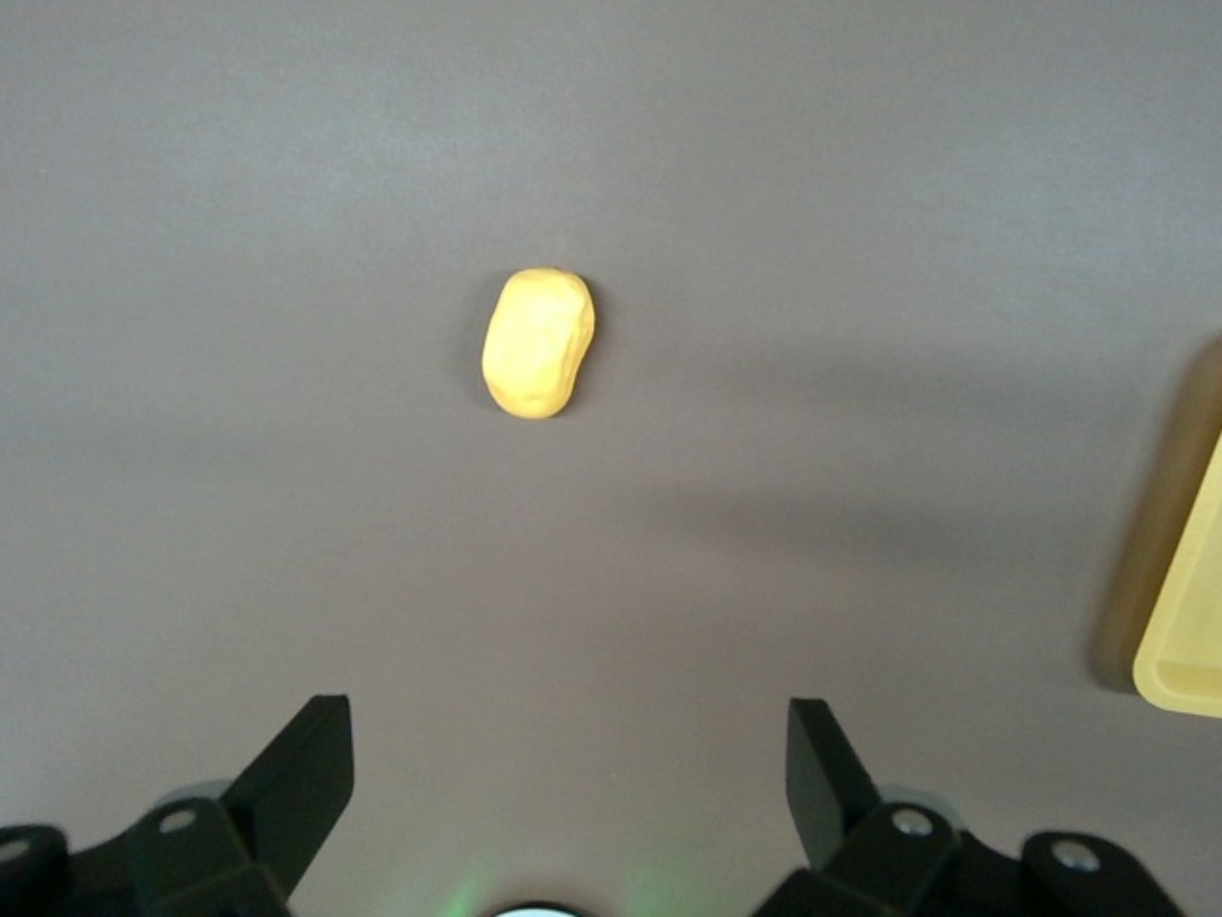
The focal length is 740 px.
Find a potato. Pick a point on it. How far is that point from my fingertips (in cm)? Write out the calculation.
Where the fingertips would meet: pixel (570, 746), depth ≈ 16.4 cm
Potato: pixel (537, 342), depth ≈ 43.9 cm
Ahead = object depth − fingertip depth = 43.9 − 16.4 = 27.5 cm
Right of the fingertips ≈ -3.7 cm
Down from the fingertips ≈ -13.5 cm
Distance = √(ahead² + right² + down²) = √(27.5² + (-3.7)² + (-13.5)²) = 30.9 cm
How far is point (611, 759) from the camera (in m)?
0.57
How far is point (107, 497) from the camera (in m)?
0.54
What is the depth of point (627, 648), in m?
0.54
